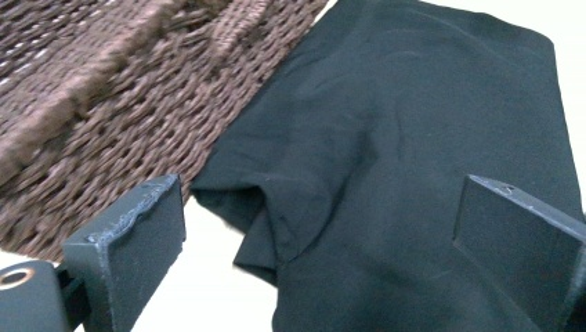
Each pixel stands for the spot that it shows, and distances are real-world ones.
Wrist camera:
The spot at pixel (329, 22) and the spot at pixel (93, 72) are 217 mm apart.
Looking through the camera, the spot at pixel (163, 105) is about 170 mm away.
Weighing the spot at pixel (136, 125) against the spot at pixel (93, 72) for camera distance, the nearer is the spot at pixel (93, 72).
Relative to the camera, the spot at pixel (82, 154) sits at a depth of 136 mm.
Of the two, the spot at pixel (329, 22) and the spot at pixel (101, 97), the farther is the spot at pixel (329, 22).
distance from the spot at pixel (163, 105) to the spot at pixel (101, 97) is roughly 38 mm
